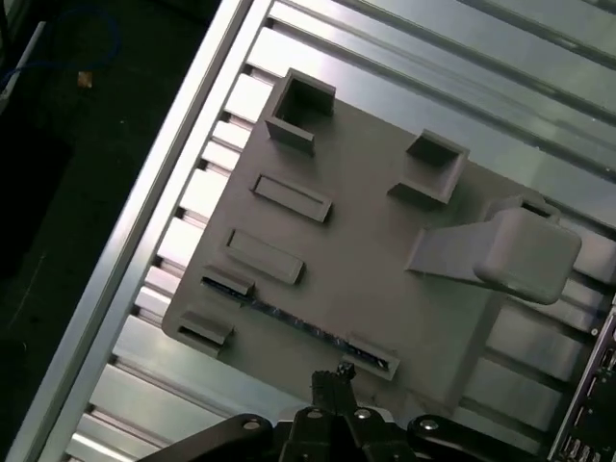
Input: Are the camera and the surface at (152, 338) separated by more than 36 cm? Reply YES or NO.
Output: NO
Input: Are the camera and the grey holder plate located at (385, 242) separated by more than 10 cm? Reply YES or NO.
Output: YES
Input: Are the camera and the surface at (117, 274) separated by more than 14 cm? Reply YES or NO.
Output: YES
Input: Are the camera and the surface at (75, 235) separated by more than 70 cm? Reply YES or NO.
Output: YES
Input: Are the camera and the surface at (221, 94) separated by more than 22 cm? Reply YES or NO.
Output: YES
Input: Are the camera and the surface at (559, 243) separated by more than 21 cm? Reply YES or NO.
Output: NO
Input: Camera-to-surface at (588, 437) range? Answer in centimeters. Roughly is fine.
Output: Its depth is about 24 cm.
Input: Does the surface at (407, 299) lie beyond 50 cm of the camera? Reply YES or NO.
Output: NO
